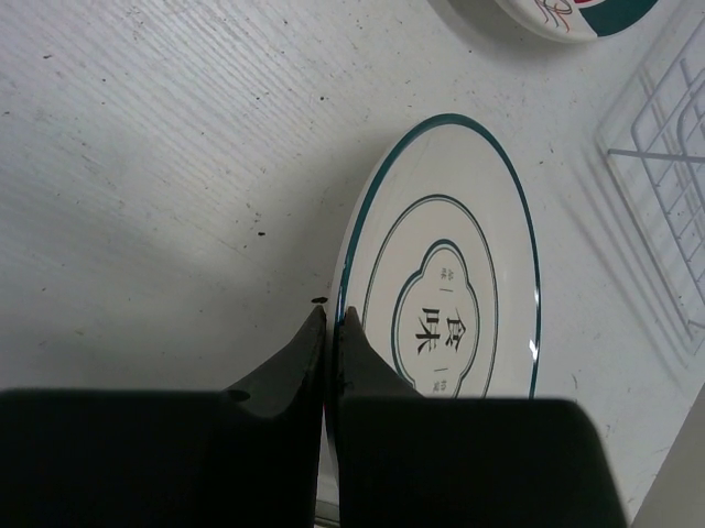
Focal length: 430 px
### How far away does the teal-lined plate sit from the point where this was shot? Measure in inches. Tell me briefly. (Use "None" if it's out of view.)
Close to 9 inches.

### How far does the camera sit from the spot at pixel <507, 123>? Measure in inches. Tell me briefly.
10 inches from the camera.

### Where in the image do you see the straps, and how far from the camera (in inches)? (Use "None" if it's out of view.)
None

